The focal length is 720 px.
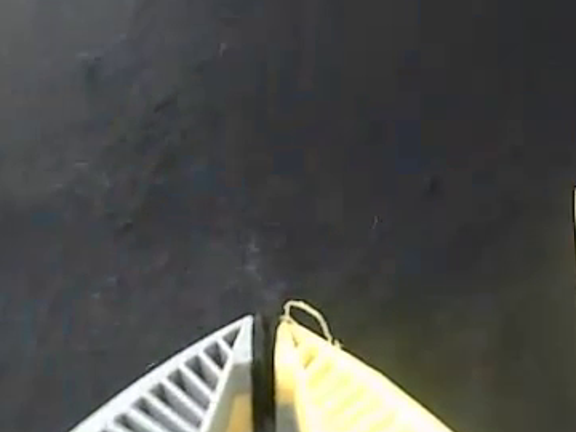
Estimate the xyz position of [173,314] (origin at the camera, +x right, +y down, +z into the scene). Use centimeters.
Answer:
(-5.6, 4.8, 35.7)

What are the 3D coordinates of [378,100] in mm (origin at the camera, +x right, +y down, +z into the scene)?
(48, -61, 381)

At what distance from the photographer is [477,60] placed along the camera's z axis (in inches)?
14.64

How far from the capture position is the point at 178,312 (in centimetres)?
35.7

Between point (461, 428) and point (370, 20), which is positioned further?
point (370, 20)

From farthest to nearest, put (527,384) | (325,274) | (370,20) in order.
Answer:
(370,20) → (325,274) → (527,384)

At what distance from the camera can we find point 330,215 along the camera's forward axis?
13.96 inches

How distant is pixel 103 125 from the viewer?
1.464 feet

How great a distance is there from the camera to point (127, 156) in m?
0.43

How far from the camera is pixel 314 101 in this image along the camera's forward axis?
0.40m

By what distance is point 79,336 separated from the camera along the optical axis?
1.215 feet

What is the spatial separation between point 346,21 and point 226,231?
14.5cm

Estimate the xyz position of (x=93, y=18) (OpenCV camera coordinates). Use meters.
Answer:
(-0.133, -0.135, 0.505)

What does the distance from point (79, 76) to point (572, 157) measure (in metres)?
0.31

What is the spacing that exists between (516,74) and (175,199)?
190mm

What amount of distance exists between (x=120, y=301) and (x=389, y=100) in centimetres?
17.4

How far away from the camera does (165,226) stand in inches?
15.28

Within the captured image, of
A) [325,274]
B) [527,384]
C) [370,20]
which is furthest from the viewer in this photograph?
[370,20]

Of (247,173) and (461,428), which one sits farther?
(247,173)

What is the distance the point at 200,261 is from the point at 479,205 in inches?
5.54

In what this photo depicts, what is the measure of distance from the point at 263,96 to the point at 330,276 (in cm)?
12.6

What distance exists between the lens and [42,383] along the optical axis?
1.191 ft

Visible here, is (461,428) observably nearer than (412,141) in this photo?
Yes
